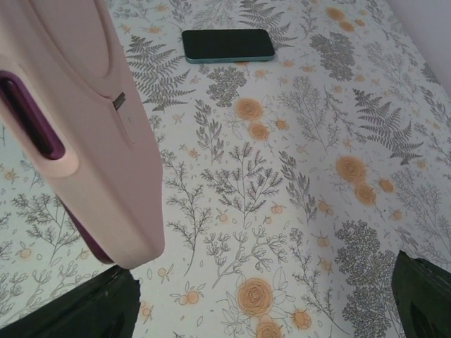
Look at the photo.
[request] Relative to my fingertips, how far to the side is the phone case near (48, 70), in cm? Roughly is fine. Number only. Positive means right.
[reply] -5
